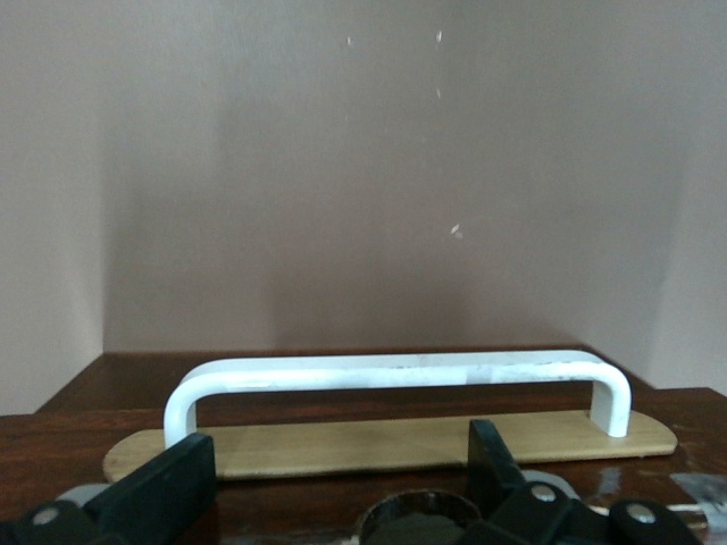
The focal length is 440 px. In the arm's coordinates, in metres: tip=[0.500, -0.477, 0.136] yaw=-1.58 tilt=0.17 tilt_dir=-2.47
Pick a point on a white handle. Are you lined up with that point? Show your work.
White handle: at (399, 374)
Where the gripper would land: (339, 443)
Offset right in the picture ≈ 0.022 m
Offset up in the picture ≈ 0.031 m
Picture right, in the arm's axes = (cos(yaw), sin(yaw)) = (cos(-1.58), sin(-1.58)) = (-0.009, -1.000)
Picture up, in the arm's axes = (-sin(yaw), cos(yaw)) = (1.000, -0.009)
Move = offset right × picture right + offset up × picture up = 0.022 × (-0.009, -1.000) + 0.031 × (1.000, -0.009) = (0.031, -0.022) m
Target = tip + move = (0.500, -0.477) + (0.031, -0.022) = (0.531, -0.499) m
Length of the move = √(0.031² + (-0.022)²) = 0.038 m
Lined up (within 0.02 m)? 0.038 ≥ 0.02, so no
